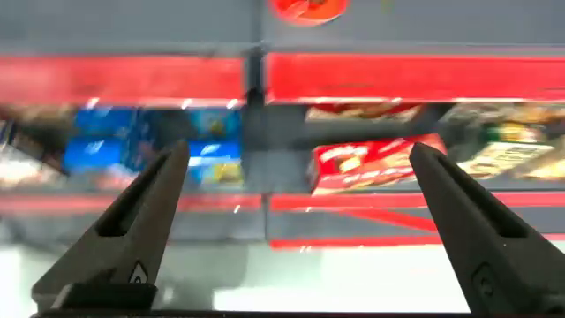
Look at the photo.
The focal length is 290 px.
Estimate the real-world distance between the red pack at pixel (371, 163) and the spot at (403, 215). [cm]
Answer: ~48.1 cm
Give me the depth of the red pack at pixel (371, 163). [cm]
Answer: ~51.7 cm
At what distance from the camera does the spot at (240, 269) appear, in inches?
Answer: ~40.5 in
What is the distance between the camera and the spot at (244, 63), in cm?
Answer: ~23.6 cm
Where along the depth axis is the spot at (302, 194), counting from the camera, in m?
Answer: ~0.594 m
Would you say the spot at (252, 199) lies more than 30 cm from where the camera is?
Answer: Yes
